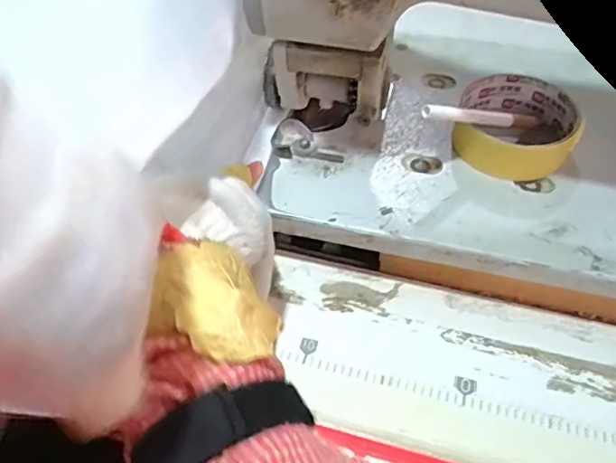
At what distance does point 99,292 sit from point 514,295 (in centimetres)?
31.4

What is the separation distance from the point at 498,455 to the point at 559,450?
36 mm

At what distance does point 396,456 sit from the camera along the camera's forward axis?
31.1 centimetres

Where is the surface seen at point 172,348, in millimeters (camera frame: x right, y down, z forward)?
(-50, 43, 202)

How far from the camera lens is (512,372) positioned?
1.136 ft

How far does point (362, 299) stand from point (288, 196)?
3.45 inches

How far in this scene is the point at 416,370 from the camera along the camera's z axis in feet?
1.137

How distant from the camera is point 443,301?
1.243 feet

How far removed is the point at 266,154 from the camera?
0.392 meters

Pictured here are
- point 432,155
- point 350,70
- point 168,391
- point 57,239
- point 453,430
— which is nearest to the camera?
point 57,239

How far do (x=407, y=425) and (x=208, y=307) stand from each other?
17.1 centimetres

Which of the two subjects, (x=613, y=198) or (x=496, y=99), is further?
(x=496, y=99)

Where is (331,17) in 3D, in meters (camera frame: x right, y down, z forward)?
(0.013, -0.123, 0.316)

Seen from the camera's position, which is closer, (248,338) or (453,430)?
(248,338)

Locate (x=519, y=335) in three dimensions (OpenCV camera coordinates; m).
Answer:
(0.139, 0.069, 0.362)

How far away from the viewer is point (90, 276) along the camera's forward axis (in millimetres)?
130

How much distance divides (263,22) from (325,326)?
198 mm

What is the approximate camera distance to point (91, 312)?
131 mm

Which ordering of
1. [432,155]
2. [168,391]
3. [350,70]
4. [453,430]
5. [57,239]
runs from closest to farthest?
[57,239] < [168,391] < [453,430] < [350,70] < [432,155]

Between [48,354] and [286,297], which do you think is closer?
[48,354]

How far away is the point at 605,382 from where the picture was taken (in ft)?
1.121

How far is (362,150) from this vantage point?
0.399 metres

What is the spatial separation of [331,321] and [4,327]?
267 mm
